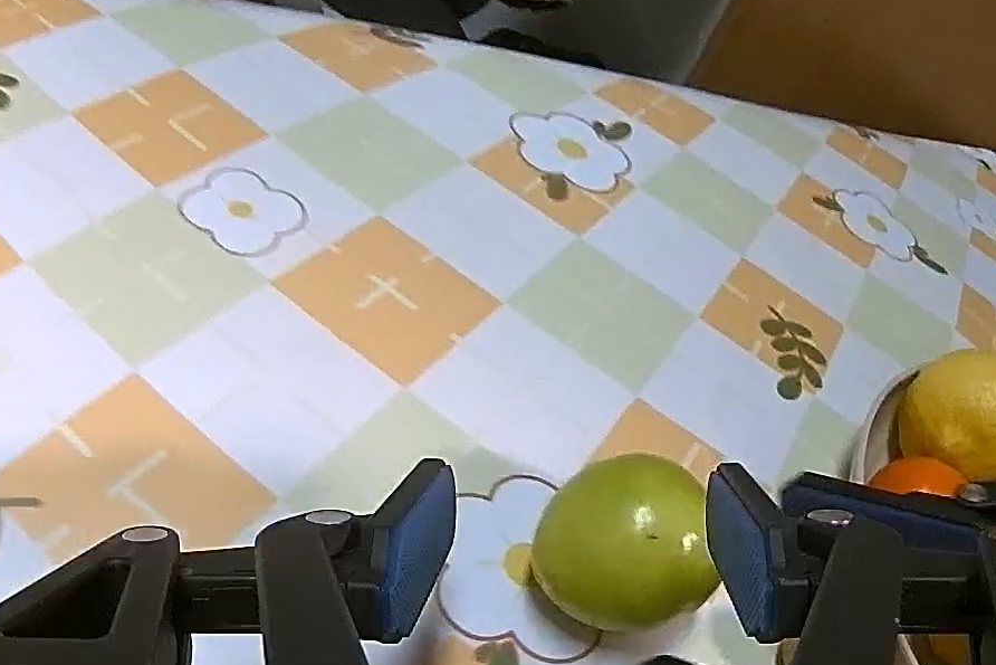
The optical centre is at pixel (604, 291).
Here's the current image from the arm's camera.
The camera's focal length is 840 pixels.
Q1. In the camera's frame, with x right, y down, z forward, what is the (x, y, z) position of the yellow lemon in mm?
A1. (137, 44, 264)

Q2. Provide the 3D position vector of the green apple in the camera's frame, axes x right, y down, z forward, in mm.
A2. (11, 64, 189)

